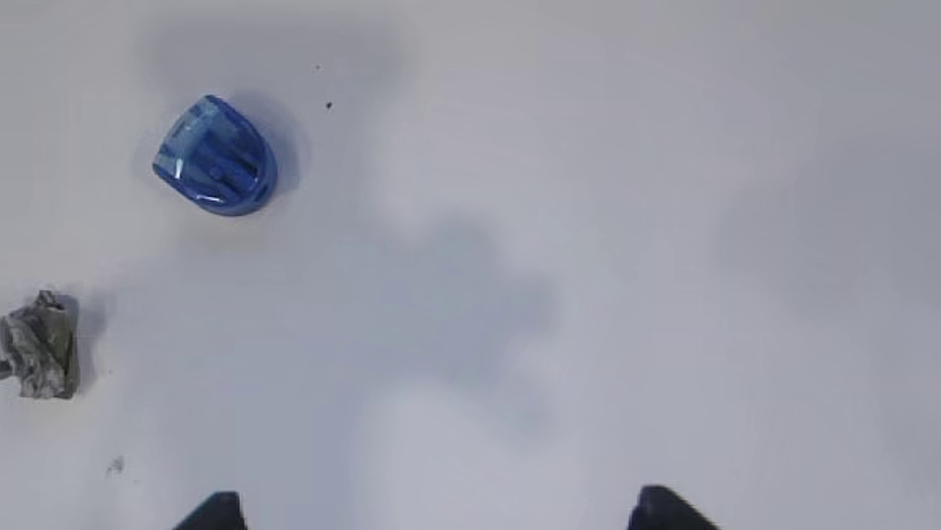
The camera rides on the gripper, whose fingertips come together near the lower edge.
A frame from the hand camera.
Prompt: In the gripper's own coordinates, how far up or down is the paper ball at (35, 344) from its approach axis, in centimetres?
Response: down: 3.9

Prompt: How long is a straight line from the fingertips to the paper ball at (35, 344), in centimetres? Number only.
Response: 21.1

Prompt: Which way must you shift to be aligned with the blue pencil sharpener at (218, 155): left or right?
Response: left

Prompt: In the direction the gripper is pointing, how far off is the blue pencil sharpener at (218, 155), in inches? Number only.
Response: 7.4

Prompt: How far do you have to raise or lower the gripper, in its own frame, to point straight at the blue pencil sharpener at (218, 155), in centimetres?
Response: up: 2.1

